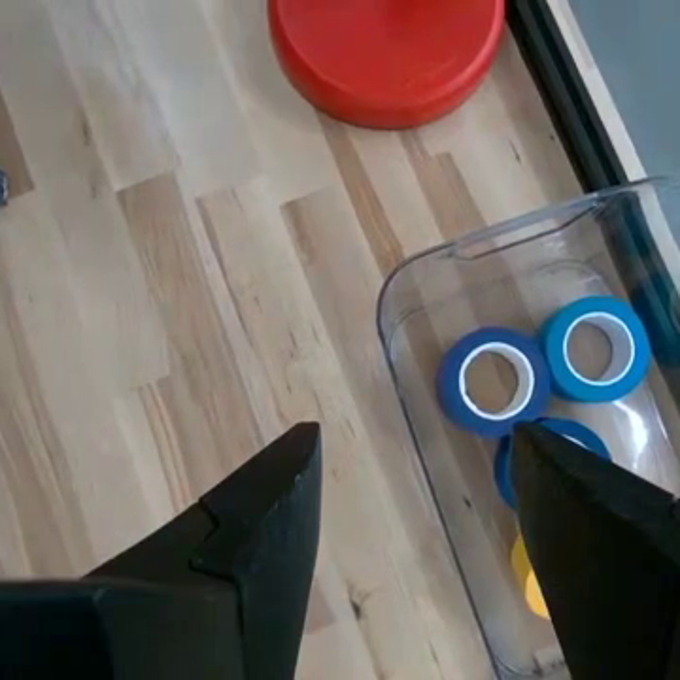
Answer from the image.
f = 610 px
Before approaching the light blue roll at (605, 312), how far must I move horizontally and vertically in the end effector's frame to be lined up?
It's 5.0 inches right and 2.1 inches down in the gripper's frame.

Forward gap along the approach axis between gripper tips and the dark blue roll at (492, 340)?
9.0 inches along the approach axis.

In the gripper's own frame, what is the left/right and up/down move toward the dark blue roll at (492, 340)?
Aligning the claw with the dark blue roll at (492, 340) in the end effector's frame takes 2.4 inches right and 2.6 inches down.

